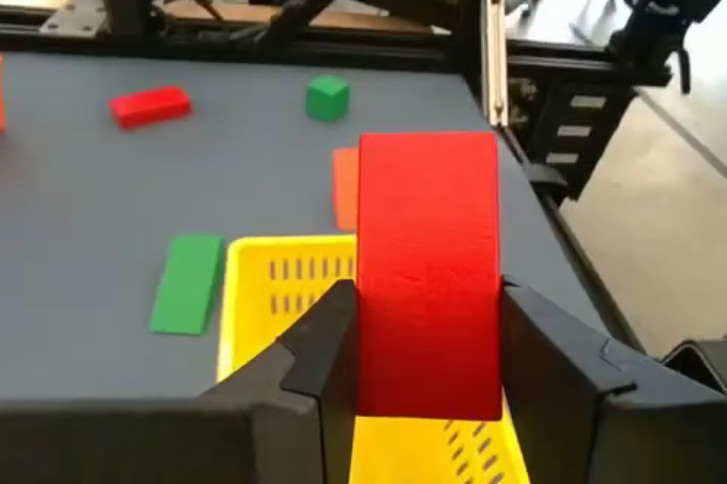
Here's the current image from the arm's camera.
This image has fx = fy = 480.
Scanning the image from left to right, is the flat green block at (186, 282) passed before the red block at (427, 272)?
[A] yes [B] no
A
A shout from the camera bounces off each object. Which of the flat green block at (186, 282) or the red block at (427, 272) sends its echo back slower?
[A] the flat green block [B] the red block
A
Which object has less sideways clearance from the picture's left border, the flat green block at (186, 282) or the green cube at (326, 95)?
[A] the green cube [B] the flat green block
B
If depth is the z coordinate along the optical axis, pointing away from the lens, is the depth of the green cube at (326, 95) lower than that of the flat green block at (186, 282)?
[A] no [B] yes
A
If the rule is 'grab the green cube at (326, 95) unless it is closer to the camera than the red block at (427, 272)', should the green cube at (326, 95) be grabbed?
[A] yes [B] no
A
